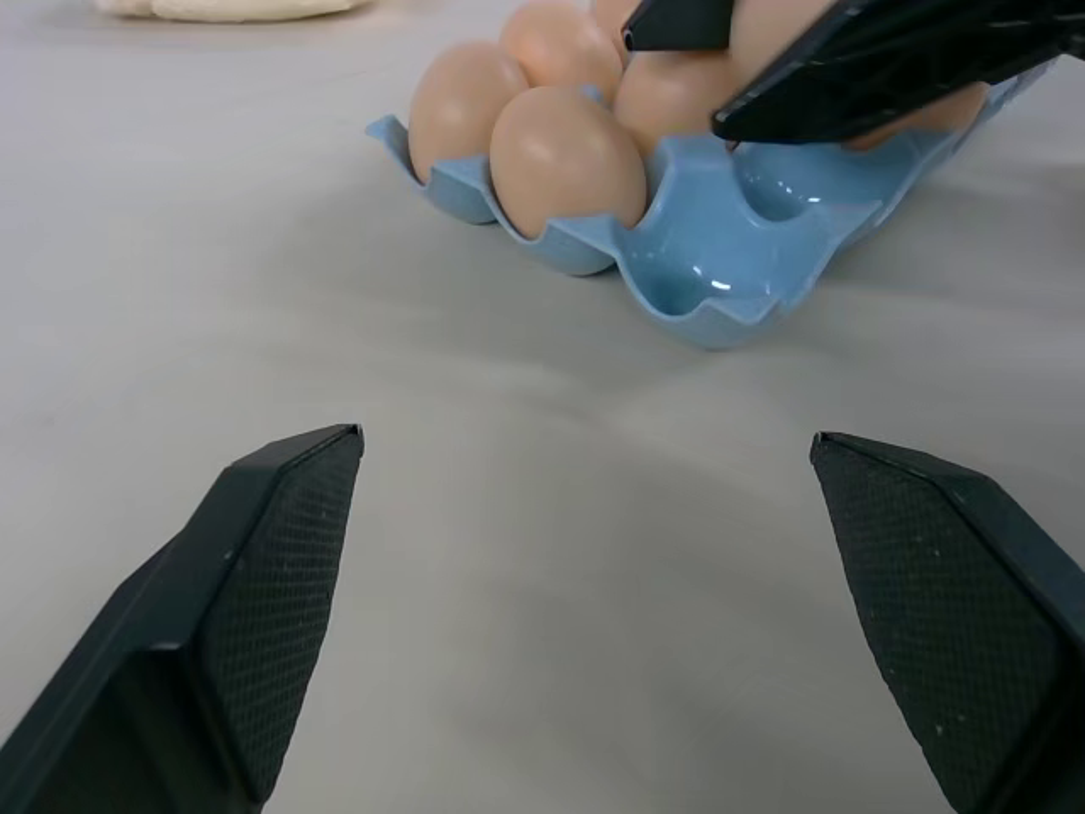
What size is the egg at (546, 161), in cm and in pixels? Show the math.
Real span ≈ 3.9 cm
Edges: (490, 168), (636, 150)
Span in pixels = √((636 - 490)² + (168 - 150)²) = 147 px
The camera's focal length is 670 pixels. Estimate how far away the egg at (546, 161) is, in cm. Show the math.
Depth = focal length × real span / span in pixels = 670 × 3.9 / 147 = 17.8 cm
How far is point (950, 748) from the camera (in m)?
0.069
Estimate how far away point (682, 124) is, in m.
0.190
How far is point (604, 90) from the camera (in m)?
0.211
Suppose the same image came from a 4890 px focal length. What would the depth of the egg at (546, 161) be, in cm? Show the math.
Depth = focal length × real span / span in pixels = 4890 × 3.9 / 147 = 129.7 cm
